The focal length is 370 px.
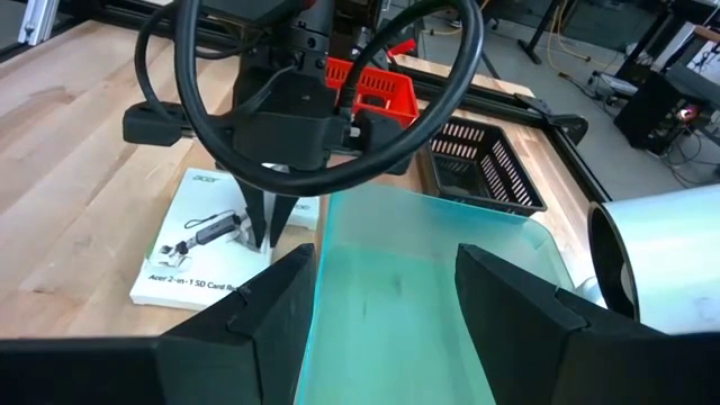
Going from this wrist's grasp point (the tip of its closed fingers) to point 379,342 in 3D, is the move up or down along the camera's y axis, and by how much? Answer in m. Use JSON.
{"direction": "down", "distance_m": 0.083}

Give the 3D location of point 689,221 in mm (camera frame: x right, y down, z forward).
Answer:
(225, 13, 244)

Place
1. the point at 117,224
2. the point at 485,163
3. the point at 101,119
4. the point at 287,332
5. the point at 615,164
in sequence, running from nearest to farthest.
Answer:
the point at 287,332 → the point at 117,224 → the point at 101,119 → the point at 485,163 → the point at 615,164

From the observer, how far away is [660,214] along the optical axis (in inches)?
10.03

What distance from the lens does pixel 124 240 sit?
275 mm

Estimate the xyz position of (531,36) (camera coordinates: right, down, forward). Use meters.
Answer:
(2.067, -1.942, 4.262)

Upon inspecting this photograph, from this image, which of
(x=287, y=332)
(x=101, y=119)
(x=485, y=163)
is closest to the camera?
(x=287, y=332)

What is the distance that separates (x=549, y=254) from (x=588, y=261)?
5.29 inches

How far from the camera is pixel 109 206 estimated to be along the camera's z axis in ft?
0.97

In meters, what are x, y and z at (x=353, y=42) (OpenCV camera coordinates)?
(-0.003, -0.231, 0.529)

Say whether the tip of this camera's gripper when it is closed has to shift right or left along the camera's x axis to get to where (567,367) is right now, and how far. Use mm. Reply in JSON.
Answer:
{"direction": "right", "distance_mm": 24}

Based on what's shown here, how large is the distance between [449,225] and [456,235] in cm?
1.5

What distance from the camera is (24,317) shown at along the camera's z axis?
0.722 ft

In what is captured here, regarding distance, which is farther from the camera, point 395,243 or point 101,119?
point 101,119

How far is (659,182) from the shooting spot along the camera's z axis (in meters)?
2.47

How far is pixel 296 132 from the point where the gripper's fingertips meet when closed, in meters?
0.09

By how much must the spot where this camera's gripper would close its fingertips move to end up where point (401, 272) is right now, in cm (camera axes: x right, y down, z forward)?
(2.9, 4.3, 20.7)

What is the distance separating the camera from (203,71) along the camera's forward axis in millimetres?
489

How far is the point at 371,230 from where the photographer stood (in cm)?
31.7

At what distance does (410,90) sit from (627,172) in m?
2.67

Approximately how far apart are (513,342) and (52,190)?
1.162 ft

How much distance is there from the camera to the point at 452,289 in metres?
0.32

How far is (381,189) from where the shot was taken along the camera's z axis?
0.29 m

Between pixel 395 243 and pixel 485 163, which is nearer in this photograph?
pixel 395 243

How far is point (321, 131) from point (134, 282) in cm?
18.1

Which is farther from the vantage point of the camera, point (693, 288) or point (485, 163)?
point (485, 163)

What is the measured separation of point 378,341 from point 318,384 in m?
0.05
